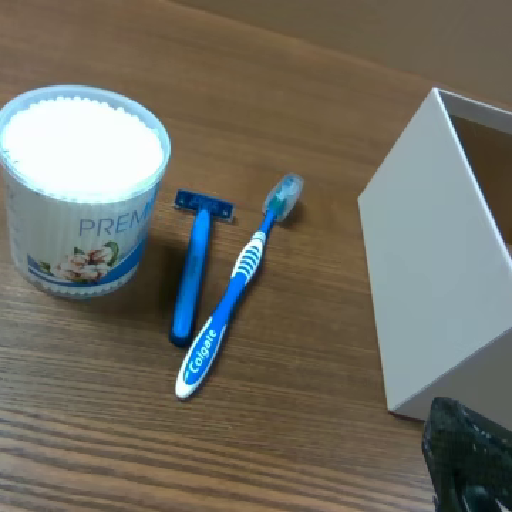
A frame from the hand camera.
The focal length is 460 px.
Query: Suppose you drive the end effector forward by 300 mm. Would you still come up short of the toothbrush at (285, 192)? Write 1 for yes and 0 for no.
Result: 0
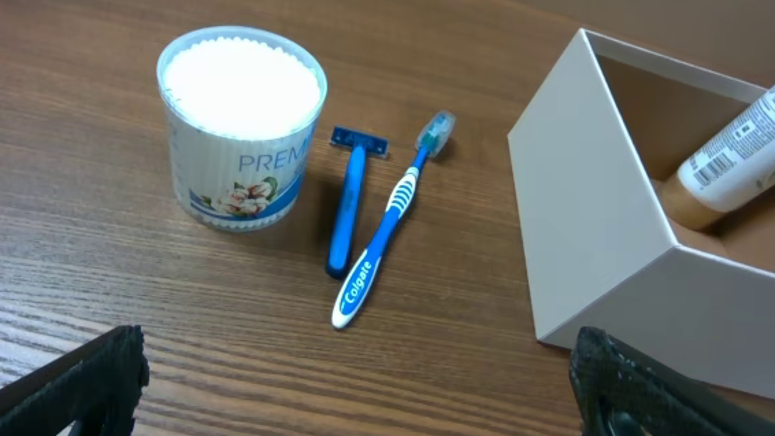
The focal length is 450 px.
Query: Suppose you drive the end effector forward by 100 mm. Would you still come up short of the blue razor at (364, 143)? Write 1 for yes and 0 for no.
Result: 1
